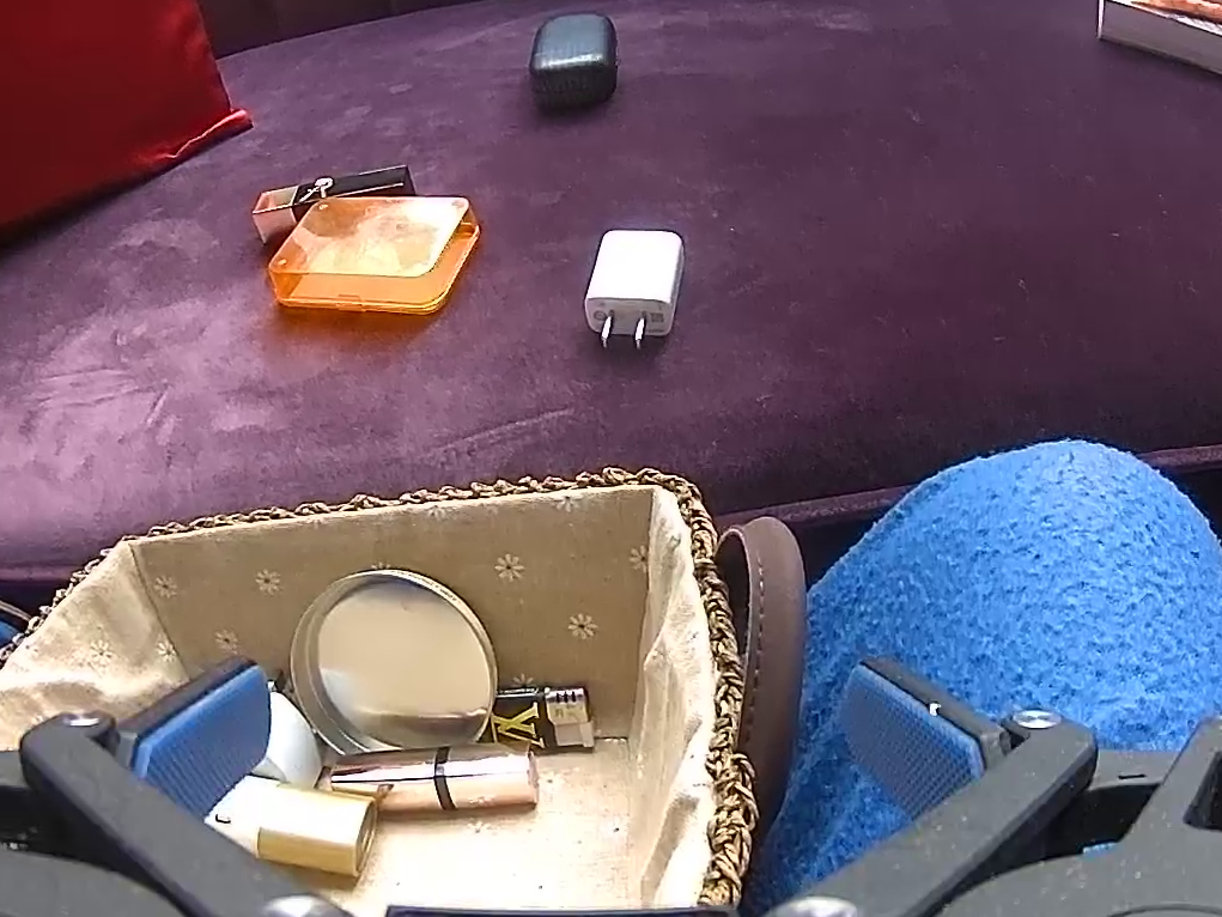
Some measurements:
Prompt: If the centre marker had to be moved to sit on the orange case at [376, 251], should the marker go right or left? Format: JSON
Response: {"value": "left"}

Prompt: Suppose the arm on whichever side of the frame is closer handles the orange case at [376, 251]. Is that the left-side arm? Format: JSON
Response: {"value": "yes"}

